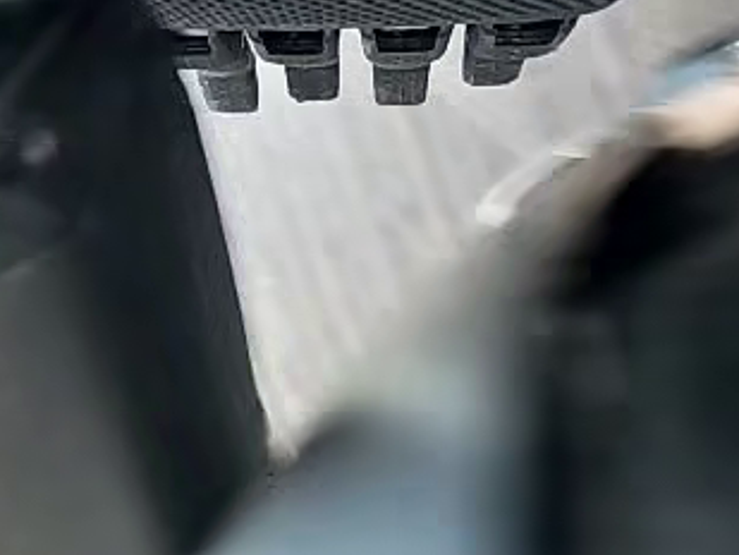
Input: Identify the one closer to the camera: the spot at pixel (725, 39) or the spot at pixel (400, 398).
Output: Pretty sure it's the spot at pixel (400, 398).
Input: Estimate how far the spot at pixel (75, 314) lies from the spot at pixel (668, 386) in the physical scene.
Output: Straight line: 5.5 cm.
Input: I need to know: is the spot at pixel (75, 314) nearer the camera than the spot at pixel (654, 522) is?
Output: Yes
Input: depth of the spot at pixel (376, 424)
Output: Roughly 9.9 cm from the viewpoint.
Input: i need the depth for the spot at pixel (668, 386)
Output: Around 7.1 cm.
Input: Distance of the spot at pixel (376, 424) relative to the spot at pixel (725, 39)?
Output: Roughly 66.0 cm.
